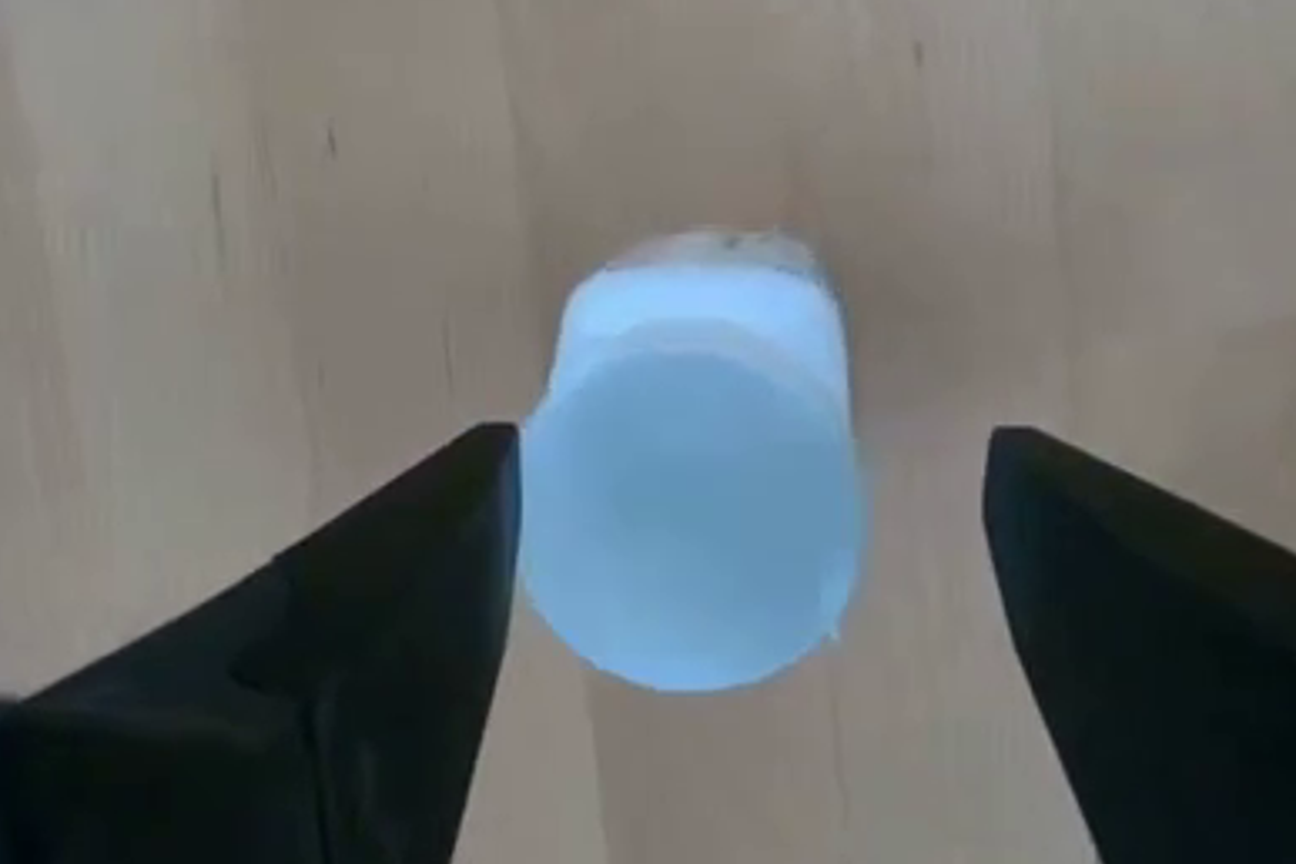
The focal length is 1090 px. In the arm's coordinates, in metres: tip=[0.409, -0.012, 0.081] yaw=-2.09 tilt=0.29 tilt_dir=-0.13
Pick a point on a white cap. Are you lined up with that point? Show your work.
White cap: pixel (694, 487)
Going straight down, the gripper lands at: (760, 460)
Error right in the picture ≈ -0.007 m
Error up in the picture ≈ -0.004 m
Picture right, in the arm's axes = (cos(yaw), sin(yaw)) = (cos(-2.09), sin(-2.09)) = (-0.496, -0.868)
Picture up, in the arm's axes = (-sin(yaw), cos(yaw)) = (0.868, -0.496)
Move = error right × picture right + error up × picture up = -0.007 × (-0.496, -0.868) + (-0.004) × (0.868, -0.496) = (0.000, 0.008) m
New position = tip + move = (0.409, -0.012) + (0.000, 0.008) = (0.409, -0.004) m
Length of the move = √(0.000² + 0.008²) = 0.008 m
Lined up (within 0.02 m)? 0.008 < 0.02, so yes
